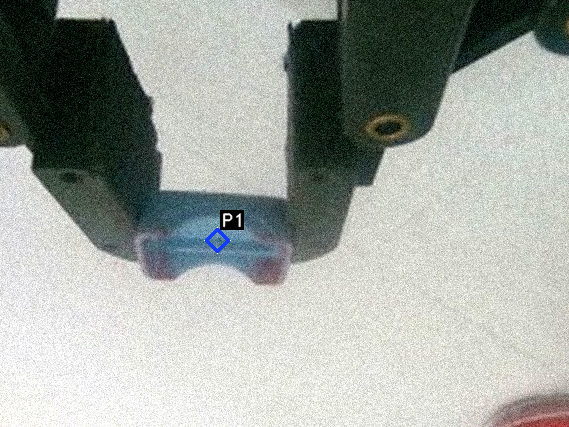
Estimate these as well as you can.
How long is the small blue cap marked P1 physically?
~0.9in
